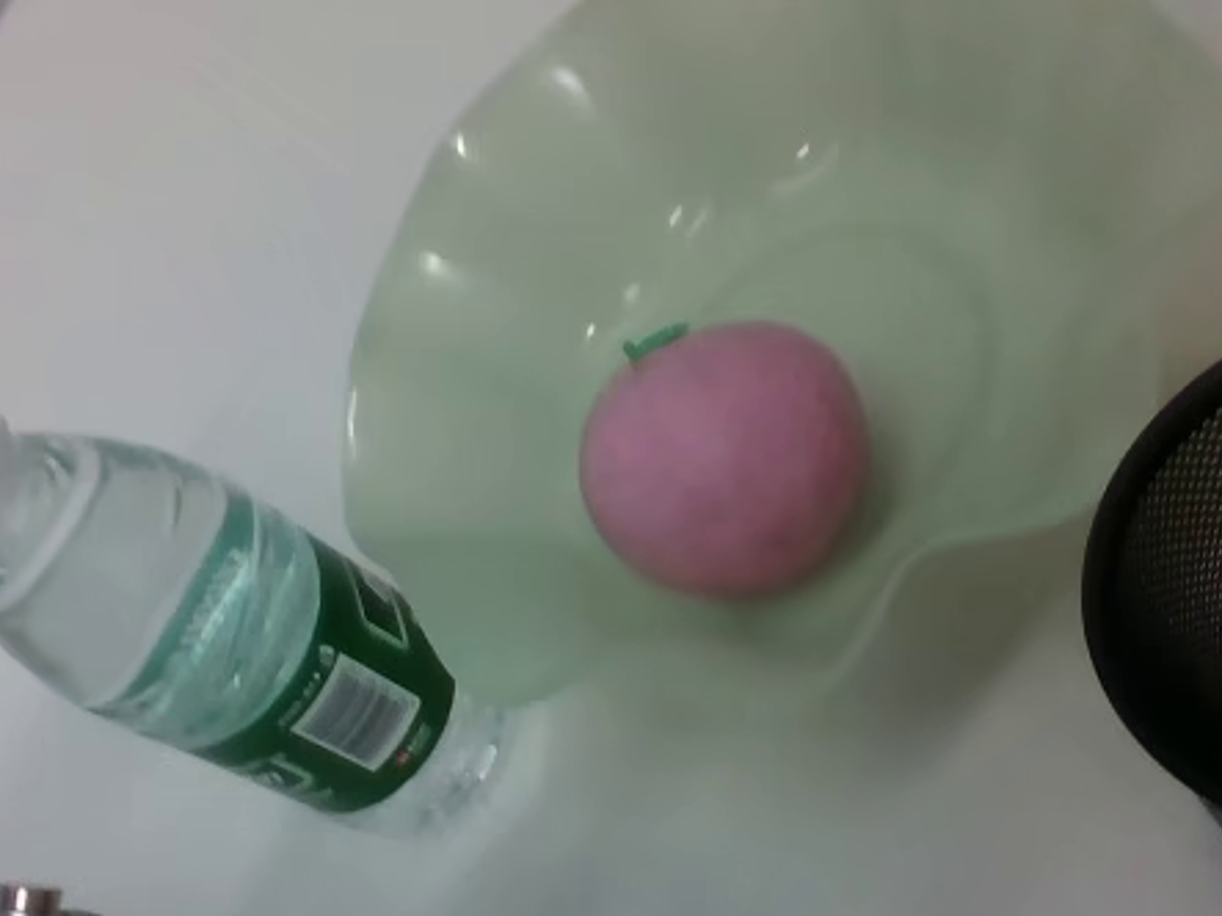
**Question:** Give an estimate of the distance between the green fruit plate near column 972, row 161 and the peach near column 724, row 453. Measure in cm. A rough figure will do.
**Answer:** 11 cm

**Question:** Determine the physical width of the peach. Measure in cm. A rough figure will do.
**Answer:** 7 cm

